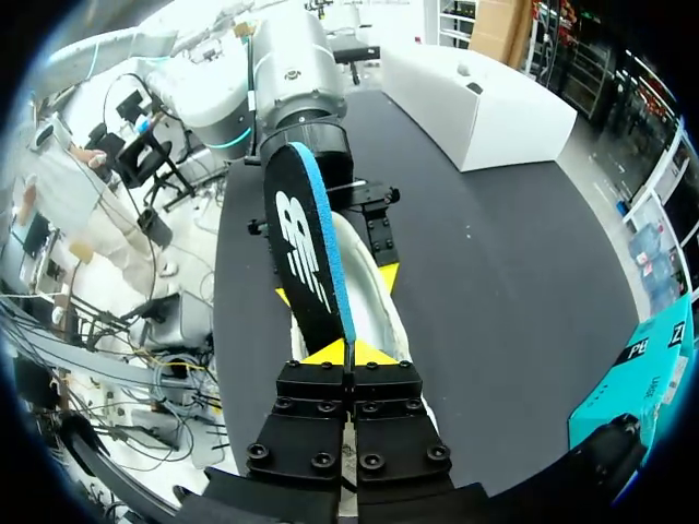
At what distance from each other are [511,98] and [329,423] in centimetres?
38.6

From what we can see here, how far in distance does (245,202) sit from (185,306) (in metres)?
0.739

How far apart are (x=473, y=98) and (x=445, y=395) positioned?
0.355m

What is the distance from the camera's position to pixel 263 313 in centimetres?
25.6

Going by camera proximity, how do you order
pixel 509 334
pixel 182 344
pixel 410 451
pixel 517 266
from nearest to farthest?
pixel 410 451
pixel 509 334
pixel 517 266
pixel 182 344

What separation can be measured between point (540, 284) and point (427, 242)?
0.171 meters

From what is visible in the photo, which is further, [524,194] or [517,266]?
[524,194]

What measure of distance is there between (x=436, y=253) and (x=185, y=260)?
1.592m

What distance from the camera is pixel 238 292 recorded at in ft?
0.897

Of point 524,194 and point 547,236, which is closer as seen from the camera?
point 547,236

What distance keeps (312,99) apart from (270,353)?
26.6 cm

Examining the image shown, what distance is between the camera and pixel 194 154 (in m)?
1.352

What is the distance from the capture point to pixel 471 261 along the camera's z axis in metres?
0.258

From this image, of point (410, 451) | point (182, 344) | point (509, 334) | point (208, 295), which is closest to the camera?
point (410, 451)

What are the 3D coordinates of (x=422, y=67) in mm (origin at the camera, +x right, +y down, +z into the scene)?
(123, -331, 287)

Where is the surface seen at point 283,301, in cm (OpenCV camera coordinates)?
(-8.0, 5.2, 26.0)

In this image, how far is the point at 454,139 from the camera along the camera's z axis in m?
0.307

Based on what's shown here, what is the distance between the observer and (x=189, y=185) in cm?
149.1

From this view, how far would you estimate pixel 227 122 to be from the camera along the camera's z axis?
0.735 ft

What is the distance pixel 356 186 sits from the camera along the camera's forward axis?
0.657ft

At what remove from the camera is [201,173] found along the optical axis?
1.487 metres

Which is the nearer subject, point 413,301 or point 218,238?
point 413,301

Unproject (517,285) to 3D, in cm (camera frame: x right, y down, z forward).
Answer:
(20.7, 3.5, 23.4)
